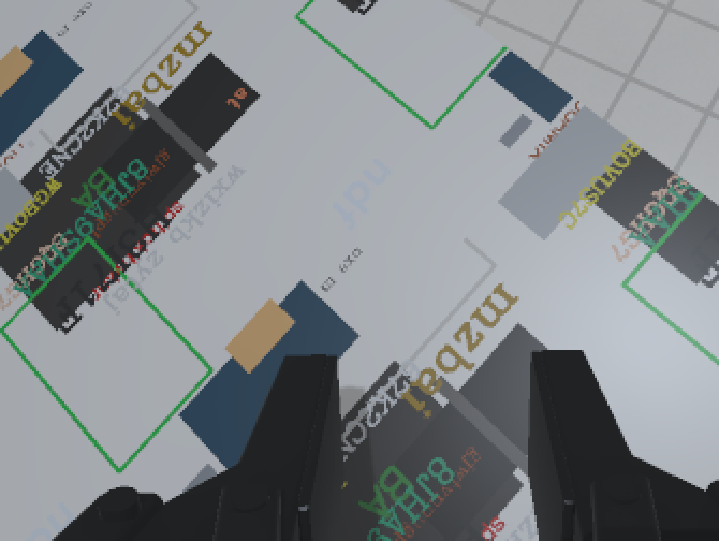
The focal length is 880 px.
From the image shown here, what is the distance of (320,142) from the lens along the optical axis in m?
0.175

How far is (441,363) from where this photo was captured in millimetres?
159

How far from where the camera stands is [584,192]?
15.7cm

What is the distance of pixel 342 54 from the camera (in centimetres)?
17.8

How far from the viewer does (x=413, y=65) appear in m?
0.172

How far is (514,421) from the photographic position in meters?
0.153

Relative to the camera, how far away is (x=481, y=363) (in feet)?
0.513

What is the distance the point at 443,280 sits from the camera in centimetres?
16.2
